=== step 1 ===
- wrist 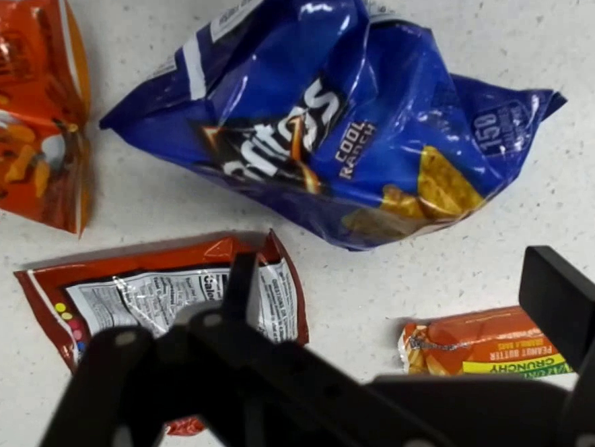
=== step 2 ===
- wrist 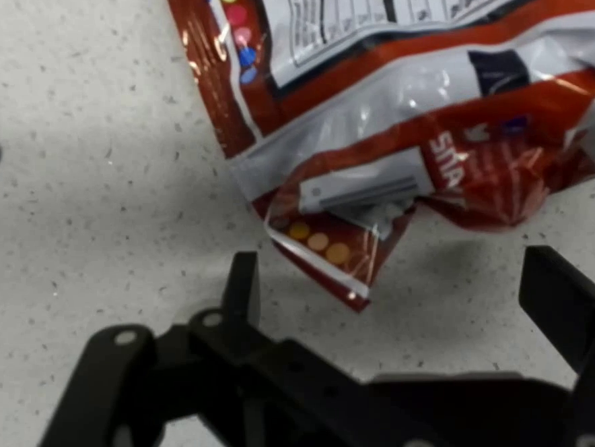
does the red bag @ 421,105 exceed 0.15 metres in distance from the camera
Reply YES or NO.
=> NO
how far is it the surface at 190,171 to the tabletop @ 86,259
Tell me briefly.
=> They're about 0.057 metres apart.
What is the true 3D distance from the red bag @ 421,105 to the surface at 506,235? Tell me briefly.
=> Just about 0.092 metres.
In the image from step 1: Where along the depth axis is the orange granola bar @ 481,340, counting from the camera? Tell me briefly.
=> Approximately 0.288 metres.
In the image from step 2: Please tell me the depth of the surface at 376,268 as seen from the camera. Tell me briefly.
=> It's roughly 0.123 metres from the lens.
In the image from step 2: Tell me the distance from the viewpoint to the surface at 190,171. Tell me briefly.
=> It's about 0.175 metres away.
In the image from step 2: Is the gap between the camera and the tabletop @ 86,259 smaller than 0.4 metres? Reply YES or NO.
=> YES
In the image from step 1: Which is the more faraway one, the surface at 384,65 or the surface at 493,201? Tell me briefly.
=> The surface at 493,201 sits farther back.
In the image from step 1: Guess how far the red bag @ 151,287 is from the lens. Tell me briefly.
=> It's 0.251 metres away.
